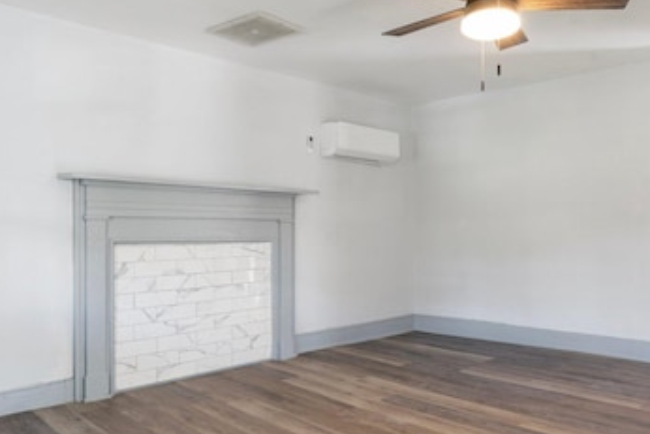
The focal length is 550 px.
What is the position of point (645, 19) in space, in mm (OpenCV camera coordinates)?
(2059, -1254, 3534)

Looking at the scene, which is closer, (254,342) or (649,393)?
(649,393)

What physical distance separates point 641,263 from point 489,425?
232 cm

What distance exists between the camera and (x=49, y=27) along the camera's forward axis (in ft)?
11.8

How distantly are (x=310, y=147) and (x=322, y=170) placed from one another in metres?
0.24

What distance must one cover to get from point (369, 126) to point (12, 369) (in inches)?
143

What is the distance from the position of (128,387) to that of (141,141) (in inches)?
66.7

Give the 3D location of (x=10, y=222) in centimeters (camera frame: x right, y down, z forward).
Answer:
(-185, 5, 336)

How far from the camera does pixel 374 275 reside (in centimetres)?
556

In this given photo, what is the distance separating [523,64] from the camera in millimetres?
4536

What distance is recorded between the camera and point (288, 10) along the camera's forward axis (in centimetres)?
349

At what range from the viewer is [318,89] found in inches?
202

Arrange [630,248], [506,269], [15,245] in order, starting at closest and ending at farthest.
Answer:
[15,245], [630,248], [506,269]

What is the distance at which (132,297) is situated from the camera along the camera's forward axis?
383cm

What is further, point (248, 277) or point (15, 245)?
point (248, 277)

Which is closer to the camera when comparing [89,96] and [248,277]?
[89,96]

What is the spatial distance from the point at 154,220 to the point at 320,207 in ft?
5.41

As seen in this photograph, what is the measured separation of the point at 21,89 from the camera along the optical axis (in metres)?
3.46

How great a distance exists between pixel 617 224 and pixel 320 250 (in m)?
2.57

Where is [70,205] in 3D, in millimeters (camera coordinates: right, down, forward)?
(-1603, -59, 3589)

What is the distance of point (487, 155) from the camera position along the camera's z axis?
5.44 m

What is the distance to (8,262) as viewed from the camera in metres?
3.33

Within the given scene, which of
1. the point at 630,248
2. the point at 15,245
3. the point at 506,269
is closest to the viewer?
the point at 15,245
